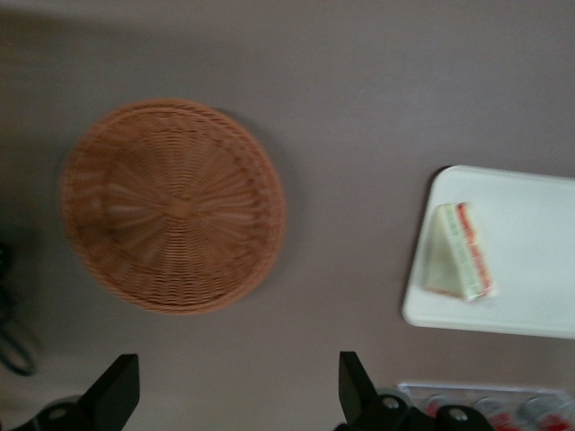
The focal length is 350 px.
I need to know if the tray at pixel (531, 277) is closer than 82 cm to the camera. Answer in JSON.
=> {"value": true}
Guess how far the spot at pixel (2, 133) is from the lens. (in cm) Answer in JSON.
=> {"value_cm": 47.3}
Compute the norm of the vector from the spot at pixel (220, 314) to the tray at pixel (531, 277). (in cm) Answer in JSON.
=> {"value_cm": 50.9}
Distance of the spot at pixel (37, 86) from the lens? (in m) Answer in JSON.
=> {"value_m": 0.459}
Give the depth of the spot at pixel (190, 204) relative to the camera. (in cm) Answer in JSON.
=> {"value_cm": 49.6}
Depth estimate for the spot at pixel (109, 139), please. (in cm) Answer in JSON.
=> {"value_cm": 44.6}
